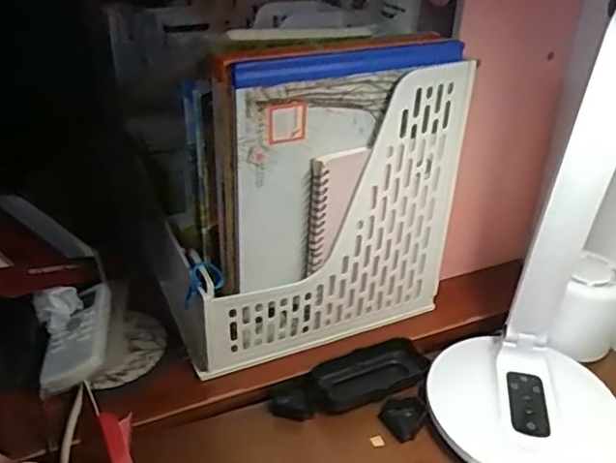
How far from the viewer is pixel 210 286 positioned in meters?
0.489

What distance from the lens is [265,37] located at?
422 mm

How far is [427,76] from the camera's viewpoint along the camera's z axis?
472mm

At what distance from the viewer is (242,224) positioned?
1.566ft

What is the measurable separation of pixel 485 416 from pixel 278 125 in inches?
11.91

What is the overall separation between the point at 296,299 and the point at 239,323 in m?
0.057

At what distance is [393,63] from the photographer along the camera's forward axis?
45.6cm

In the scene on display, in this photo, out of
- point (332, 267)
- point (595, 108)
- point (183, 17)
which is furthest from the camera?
point (183, 17)

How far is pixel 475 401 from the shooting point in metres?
0.504

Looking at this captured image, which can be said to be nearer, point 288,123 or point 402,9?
point 288,123

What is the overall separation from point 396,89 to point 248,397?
30.4cm

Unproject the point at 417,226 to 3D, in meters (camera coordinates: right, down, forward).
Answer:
(0.106, -0.005, 0.554)

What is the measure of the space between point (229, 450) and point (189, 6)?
723 mm

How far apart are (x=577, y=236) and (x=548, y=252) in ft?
0.094

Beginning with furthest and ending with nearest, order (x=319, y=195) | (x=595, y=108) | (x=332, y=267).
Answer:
(x=332, y=267)
(x=319, y=195)
(x=595, y=108)

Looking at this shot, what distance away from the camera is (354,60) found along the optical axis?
1.455 feet

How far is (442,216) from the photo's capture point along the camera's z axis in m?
0.569

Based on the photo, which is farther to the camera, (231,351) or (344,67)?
(231,351)

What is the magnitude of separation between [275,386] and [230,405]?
4.4 cm

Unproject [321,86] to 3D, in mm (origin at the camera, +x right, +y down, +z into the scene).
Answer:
(10, -111, 437)

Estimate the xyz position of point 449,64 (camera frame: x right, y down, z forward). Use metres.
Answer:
(0.118, -0.139, 0.477)

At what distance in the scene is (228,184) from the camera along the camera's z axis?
46.4cm

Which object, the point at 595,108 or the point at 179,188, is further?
the point at 179,188
